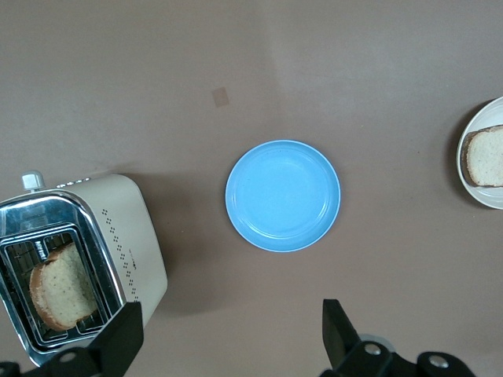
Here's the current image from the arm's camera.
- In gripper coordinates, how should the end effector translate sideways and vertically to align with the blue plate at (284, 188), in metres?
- right by 0.063 metres, up by 0.036 metres
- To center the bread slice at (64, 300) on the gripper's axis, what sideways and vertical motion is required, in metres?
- left by 0.223 metres, down by 0.089 metres
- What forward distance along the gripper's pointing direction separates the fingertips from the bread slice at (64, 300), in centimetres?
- 19.9 centimetres
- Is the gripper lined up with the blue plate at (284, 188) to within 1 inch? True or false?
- false
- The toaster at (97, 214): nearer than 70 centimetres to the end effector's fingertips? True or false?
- true
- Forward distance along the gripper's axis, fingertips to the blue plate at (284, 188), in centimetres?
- 38.2 centimetres
